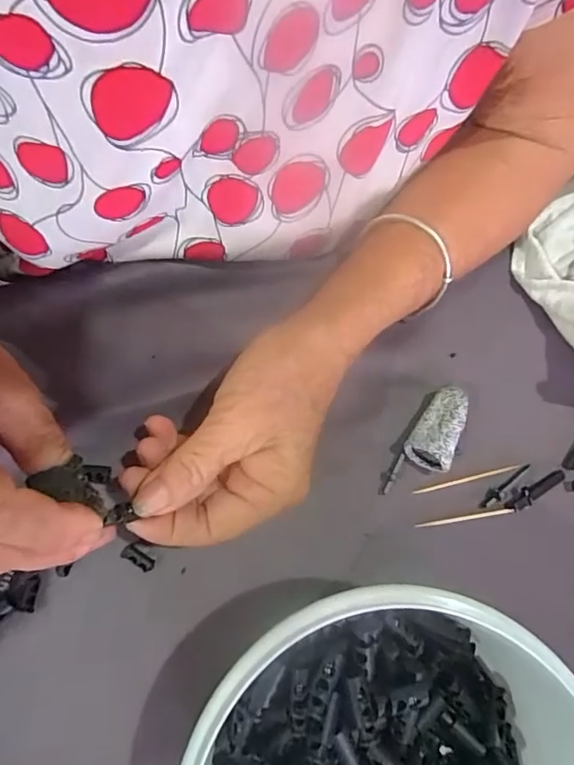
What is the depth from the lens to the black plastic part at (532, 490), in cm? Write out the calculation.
Edge pixels: (509, 509), (561, 469)
Physical size across the view ~ 3.6 cm
Size in pixels = sqrt((561 - 509)**2 + (509 - 469)**2) = 66 px
Focal length ~ 520 px
Distance = focal length * physical size / size in pixels = 520 * 3.6 / 66 = 28.4 cm
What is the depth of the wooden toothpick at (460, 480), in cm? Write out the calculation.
Edge pixels: (412, 493), (520, 466)
Physical size across the view ~ 6.1 cm
Size in pixels = sqrt((520 - 412)**2 + (493 - 466)**2) = 111 px
Distance = focal length * physical size / size in pixels = 520 * 6.1 / 111 = 28.6 cm
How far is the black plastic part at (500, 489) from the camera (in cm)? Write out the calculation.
Edge pixels: (482, 508), (528, 463)
Physical size across the view ~ 3.5 cm
Size in pixels = sqrt((528 - 482)**2 + (508 - 463)**2) = 64 px
Distance = focal length * physical size / size in pixels = 520 * 3.5 / 64 = 28.4 cm
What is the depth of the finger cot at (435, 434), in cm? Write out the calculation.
Edge pixels: (451, 386), (422, 469)
Physical size across the view ~ 4.8 cm
Size in pixels = sqrt((451 - 422)**2 + (469 - 386)**2) = 88 px
Distance = focal length * physical size / size in pixels = 520 * 4.8 / 88 = 28.4 cm
